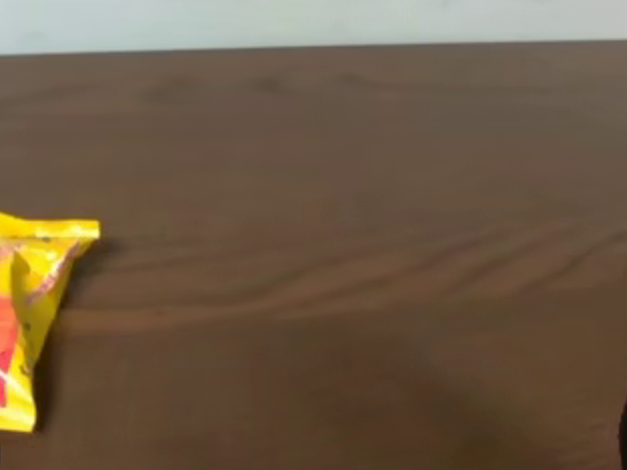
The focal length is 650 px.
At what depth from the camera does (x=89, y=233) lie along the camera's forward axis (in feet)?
1.097

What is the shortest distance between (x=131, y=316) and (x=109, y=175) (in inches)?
5.18

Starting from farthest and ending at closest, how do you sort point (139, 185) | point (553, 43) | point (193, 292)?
point (553, 43) > point (139, 185) > point (193, 292)

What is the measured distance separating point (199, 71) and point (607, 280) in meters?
0.364

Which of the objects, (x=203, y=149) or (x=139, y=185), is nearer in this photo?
(x=139, y=185)

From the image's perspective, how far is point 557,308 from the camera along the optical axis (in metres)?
0.357

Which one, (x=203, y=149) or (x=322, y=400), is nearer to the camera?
(x=322, y=400)

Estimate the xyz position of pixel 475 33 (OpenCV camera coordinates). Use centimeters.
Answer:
(16.1, -20.1, 64.3)

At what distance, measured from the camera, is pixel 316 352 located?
0.321 m

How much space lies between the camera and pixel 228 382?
30.3 centimetres

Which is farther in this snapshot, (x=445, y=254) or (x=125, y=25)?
(x=125, y=25)

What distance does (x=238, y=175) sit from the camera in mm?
436

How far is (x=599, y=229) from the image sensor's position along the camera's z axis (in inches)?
16.43

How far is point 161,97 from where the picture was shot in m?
0.517

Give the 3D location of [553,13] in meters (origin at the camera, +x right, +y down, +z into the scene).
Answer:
(0.241, -0.223, 0.646)

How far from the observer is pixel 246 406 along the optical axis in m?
0.293

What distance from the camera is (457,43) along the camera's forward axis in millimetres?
646

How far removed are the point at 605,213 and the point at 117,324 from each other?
0.314 m

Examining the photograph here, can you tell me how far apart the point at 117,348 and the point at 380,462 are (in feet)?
0.437

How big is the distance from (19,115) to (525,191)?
1.219 ft

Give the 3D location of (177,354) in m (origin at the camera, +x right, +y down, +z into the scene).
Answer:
(-0.065, 0.057, 0.314)

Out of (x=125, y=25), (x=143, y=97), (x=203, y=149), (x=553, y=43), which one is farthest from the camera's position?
(x=553, y=43)

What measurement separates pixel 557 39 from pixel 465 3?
0.385 ft
